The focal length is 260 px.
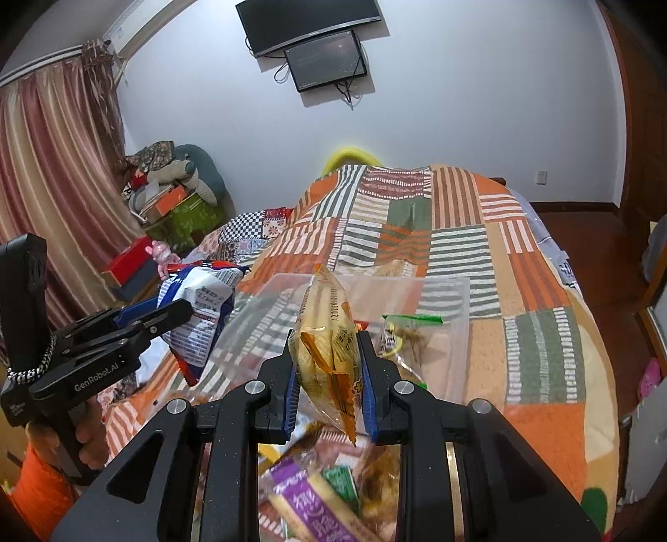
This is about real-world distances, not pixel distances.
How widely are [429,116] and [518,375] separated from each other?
1416 millimetres

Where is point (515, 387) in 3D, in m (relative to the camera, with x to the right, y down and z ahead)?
(0.180, 0.105, 0.179)

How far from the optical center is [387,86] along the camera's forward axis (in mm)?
1079

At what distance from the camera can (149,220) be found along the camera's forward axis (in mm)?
1347

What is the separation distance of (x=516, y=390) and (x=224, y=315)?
0.902ft

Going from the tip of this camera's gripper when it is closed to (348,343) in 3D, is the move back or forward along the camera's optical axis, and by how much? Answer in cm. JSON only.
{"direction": "back", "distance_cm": 3.2}

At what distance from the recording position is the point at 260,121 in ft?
4.407

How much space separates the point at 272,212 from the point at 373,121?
2.594 feet

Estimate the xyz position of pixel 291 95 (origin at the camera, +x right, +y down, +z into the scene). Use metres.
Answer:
(-0.198, -1.042, 1.205)

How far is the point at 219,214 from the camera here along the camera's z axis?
166.7 cm

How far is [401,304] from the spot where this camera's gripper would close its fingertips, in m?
0.177

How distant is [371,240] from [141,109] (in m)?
2.144

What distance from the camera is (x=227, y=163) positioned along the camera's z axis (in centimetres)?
156.6

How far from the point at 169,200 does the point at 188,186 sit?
0.192 metres

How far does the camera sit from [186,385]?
1.037ft

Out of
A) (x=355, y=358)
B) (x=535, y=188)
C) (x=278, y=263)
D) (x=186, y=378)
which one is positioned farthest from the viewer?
(x=535, y=188)

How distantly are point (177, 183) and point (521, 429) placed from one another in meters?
1.908

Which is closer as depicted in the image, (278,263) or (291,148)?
(278,263)

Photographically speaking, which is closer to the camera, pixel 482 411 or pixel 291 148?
pixel 482 411

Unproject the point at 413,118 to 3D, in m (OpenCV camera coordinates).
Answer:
(0.482, -0.871, 1.168)

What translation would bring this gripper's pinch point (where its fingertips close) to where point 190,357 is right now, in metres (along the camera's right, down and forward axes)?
(-0.107, 0.027, 0.045)

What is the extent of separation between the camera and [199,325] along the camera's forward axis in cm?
18.1

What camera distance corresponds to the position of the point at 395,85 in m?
1.062

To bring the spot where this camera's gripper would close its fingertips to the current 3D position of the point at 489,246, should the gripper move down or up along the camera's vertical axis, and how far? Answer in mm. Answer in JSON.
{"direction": "up", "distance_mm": 94}

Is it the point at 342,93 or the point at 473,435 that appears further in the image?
the point at 342,93

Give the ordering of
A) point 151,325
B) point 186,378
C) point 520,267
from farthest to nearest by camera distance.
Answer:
point 520,267 > point 186,378 > point 151,325

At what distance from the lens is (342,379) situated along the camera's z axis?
89 millimetres
